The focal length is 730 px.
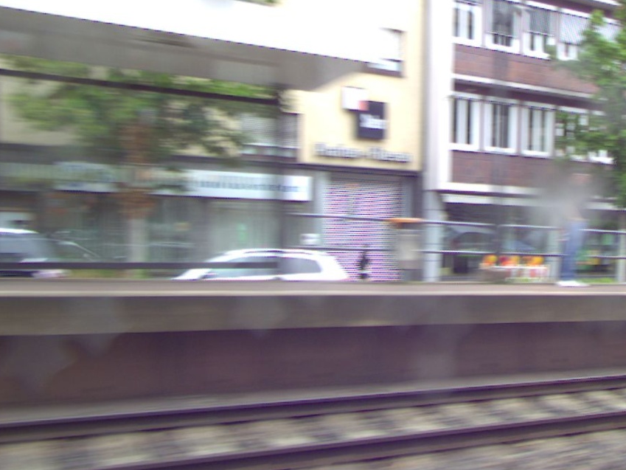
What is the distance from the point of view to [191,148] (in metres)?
20.0

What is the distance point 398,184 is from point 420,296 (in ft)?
49.0

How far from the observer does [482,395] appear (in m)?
7.53

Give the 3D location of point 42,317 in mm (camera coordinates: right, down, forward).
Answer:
(-2344, 708, 6815)

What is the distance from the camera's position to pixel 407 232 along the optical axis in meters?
10.4

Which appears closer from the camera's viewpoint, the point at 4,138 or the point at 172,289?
the point at 172,289

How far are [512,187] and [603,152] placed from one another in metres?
4.78

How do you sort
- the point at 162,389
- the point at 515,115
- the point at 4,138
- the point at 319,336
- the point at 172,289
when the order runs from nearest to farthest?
1. the point at 172,289
2. the point at 162,389
3. the point at 319,336
4. the point at 4,138
5. the point at 515,115

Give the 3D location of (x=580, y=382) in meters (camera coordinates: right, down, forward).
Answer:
(3.14, 1.66, 8.12)

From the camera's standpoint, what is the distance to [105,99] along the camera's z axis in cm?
1641

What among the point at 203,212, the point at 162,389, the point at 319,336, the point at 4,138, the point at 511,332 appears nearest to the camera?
the point at 162,389

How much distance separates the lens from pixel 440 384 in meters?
7.54

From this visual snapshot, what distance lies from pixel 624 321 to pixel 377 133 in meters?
12.7

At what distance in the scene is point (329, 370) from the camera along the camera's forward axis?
8.51 m

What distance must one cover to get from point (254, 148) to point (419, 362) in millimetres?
12616

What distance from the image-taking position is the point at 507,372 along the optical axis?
796 cm

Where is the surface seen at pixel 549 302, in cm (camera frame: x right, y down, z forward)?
(302, 82, 891)

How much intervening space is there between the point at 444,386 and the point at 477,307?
1.40 meters

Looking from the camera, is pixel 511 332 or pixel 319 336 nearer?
pixel 319 336

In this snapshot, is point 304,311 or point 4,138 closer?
point 304,311

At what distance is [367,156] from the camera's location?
861 inches

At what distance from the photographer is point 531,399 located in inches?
297

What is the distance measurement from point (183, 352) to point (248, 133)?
1010cm
